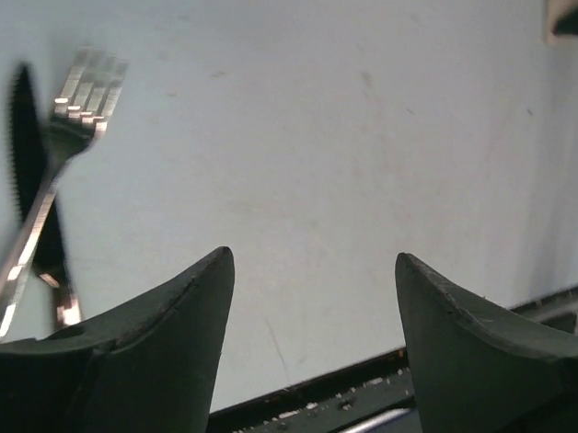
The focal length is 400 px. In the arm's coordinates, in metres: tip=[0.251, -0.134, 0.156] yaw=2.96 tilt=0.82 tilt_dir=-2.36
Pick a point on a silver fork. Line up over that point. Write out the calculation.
Silver fork: at (86, 104)
Where the gripper would land: (202, 196)
Gap right in the image ≈ -0.063 m
Gap up in the image ≈ 0.062 m
Image right, in the arm's axes = (cos(yaw), sin(yaw)) = (cos(2.96), sin(2.96)) = (-0.984, 0.181)
Image up, in the arm's axes = (-sin(yaw), cos(yaw)) = (-0.181, -0.984)
Move = gap right × image right + gap up × image up = -0.063 × (-0.984, 0.181) + 0.062 × (-0.181, -0.984) = (0.051, -0.072) m
New position = tip + move = (0.251, -0.134) + (0.051, -0.072) = (0.302, -0.206) m
Distance to move = √(0.051² + (-0.072)²) = 0.088 m
Lined up before the move (within 0.02 m)? 0.088 ≥ 0.02, so no
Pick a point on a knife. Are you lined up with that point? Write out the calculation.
Knife: at (28, 152)
Where the gripper would land: (202, 196)
Gap right in the image ≈ -0.094 m
Gap up in the image ≈ 0.036 m
Image right, in the arm's axes = (cos(yaw), sin(yaw)) = (cos(2.96), sin(2.96)) = (-0.984, 0.181)
Image up, in the arm's axes = (-sin(yaw), cos(yaw)) = (-0.181, -0.984)
Move = gap right × image right + gap up × image up = -0.094 × (-0.984, 0.181) + 0.036 × (-0.181, -0.984) = (0.086, -0.052) m
New position = tip + move = (0.251, -0.134) + (0.086, -0.052) = (0.337, -0.186) m
Distance to move = √(0.086² + (-0.052)²) = 0.100 m
Lined up (within 0.02 m)? 0.100 ≥ 0.02, so no
